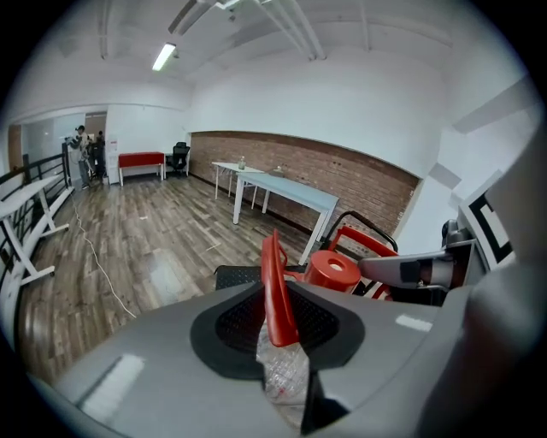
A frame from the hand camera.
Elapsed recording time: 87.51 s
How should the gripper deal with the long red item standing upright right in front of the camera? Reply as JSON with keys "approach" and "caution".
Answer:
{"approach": "keep a steady, moderate grip and move slowly", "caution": "avoid knocking it against the red parts just beyond it"}
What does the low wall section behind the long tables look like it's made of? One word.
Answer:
Brick
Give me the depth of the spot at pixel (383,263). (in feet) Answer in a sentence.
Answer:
The camera depth at the spot at pixel (383,263) is 0.4 feet.
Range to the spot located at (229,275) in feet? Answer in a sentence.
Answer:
In camera coordinates, the spot located at (229,275) has a depth of 3.0 feet.
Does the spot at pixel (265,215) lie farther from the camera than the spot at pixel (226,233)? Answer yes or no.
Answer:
Yes
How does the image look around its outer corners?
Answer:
Dark, with black fisheye vignetting
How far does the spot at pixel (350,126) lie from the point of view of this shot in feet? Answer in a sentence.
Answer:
The distance from the camera to the spot at pixel (350,126) is 4.2 feet.
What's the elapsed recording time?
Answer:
87.51 s
